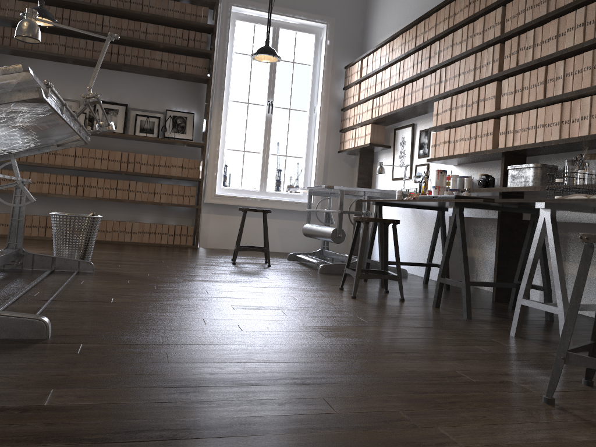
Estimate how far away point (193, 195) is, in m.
6.231
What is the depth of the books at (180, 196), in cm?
622.8
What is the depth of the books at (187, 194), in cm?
624.8
